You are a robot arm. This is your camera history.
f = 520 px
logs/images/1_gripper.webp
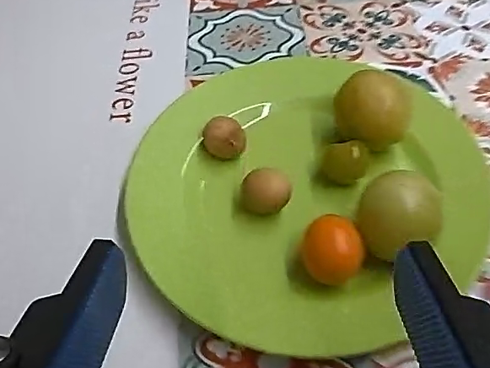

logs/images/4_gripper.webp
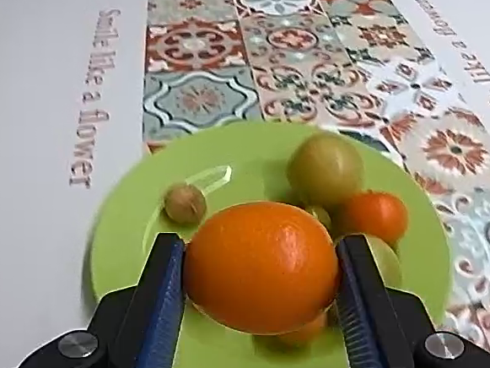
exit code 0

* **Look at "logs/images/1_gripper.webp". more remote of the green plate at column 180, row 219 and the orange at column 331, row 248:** the green plate
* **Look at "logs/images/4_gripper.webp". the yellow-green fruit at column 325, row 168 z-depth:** 0.317 m
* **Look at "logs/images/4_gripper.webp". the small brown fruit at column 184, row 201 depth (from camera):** 0.315 m
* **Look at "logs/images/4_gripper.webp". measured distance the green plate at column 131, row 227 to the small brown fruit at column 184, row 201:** 0.037 m
